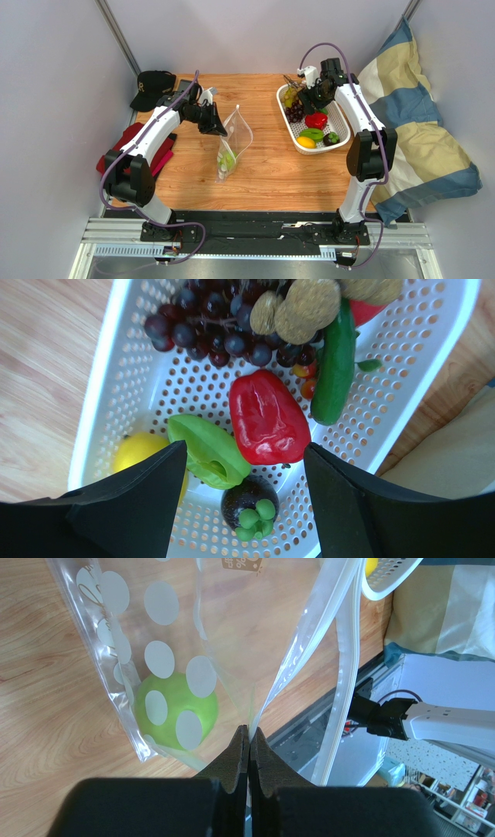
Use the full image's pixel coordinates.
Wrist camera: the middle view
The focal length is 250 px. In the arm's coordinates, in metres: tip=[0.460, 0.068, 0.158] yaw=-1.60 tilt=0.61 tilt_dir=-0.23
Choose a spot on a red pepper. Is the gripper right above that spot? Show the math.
Red pepper: at (267, 418)
Spot straight below the gripper: (233, 413)
Error right in the picture ~ 0.029 m
Error up in the picture ~ -0.003 m
Picture right, in the arm's axes = (cos(yaw), sin(yaw)) = (cos(-1.60), sin(-1.60)) = (-0.029, -1.000)
Picture up, in the arm's axes = (-sin(yaw), cos(yaw)) = (1.000, -0.029)
Move = error right * picture right + error up * picture up = 0.029 * (-0.029, -1.000) + (-0.003) * (1.000, -0.029) = (-0.004, -0.029) m
Target = tip + move = (0.460, 0.068) + (-0.004, -0.029) = (0.456, 0.039) m
Length of the move = sqrt((-0.004)**2 + (-0.029)**2) = 0.029 m
Lined up (within 0.02 m)? 0.029 >= 0.02, so no
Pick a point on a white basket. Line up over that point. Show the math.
White basket: at (110, 377)
Spot straight below the gripper: (233, 413)
Error right in the picture ~ -0.090 m
Error up in the picture ~ 0.035 m
Picture right, in the arm's axes = (cos(yaw), sin(yaw)) = (cos(-1.60), sin(-1.60)) = (-0.029, -1.000)
Picture up, in the arm's axes = (-sin(yaw), cos(yaw)) = (1.000, -0.029)
Move = error right * picture right + error up * picture up = -0.090 * (-0.029, -1.000) + 0.035 * (1.000, -0.029) = (0.038, 0.089) m
Target = tip + move = (0.460, 0.068) + (0.038, 0.089) = (0.498, 0.157) m
Length of the move = sqrt(0.038**2 + 0.089**2) = 0.097 m
Lined up before the move (within 0.02 m)? 0.097 >= 0.02, so no
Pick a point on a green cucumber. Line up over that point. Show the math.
Green cucumber: at (335, 366)
Spot straight below the gripper: (233, 413)
Error right in the picture ~ 0.083 m
Error up in the picture ~ 0.040 m
Picture right, in the arm's axes = (cos(yaw), sin(yaw)) = (cos(-1.60), sin(-1.60)) = (-0.029, -1.000)
Picture up, in the arm's axes = (-sin(yaw), cos(yaw)) = (1.000, -0.029)
Move = error right * picture right + error up * picture up = 0.083 * (-0.029, -1.000) + 0.040 * (1.000, -0.029) = (0.038, -0.084) m
Target = tip + move = (0.460, 0.068) + (0.038, -0.084) = (0.498, -0.016) m
Length of the move = sqrt(0.038**2 + (-0.084)**2) = 0.092 m
Lined up before the move (within 0.02 m)? 0.092 >= 0.02, so no
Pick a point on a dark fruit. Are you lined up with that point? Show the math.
Dark fruit: at (250, 502)
Spot straight below the gripper: (233, 413)
Error right in the picture ~ 0.016 m
Error up in the picture ~ -0.097 m
Picture right, in the arm's axes = (cos(yaw), sin(yaw)) = (cos(-1.60), sin(-1.60)) = (-0.029, -1.000)
Picture up, in the arm's axes = (-sin(yaw), cos(yaw)) = (1.000, -0.029)
Move = error right * picture right + error up * picture up = 0.016 * (-0.029, -1.000) + (-0.097) * (1.000, -0.029) = (-0.097, -0.013) m
Target = tip + move = (0.460, 0.068) + (-0.097, -0.013) = (0.363, 0.055) m
Length of the move = sqrt((-0.097)**2 + (-0.013)**2) = 0.098 m
Lined up (within 0.02 m)? 0.098 >= 0.02, so no
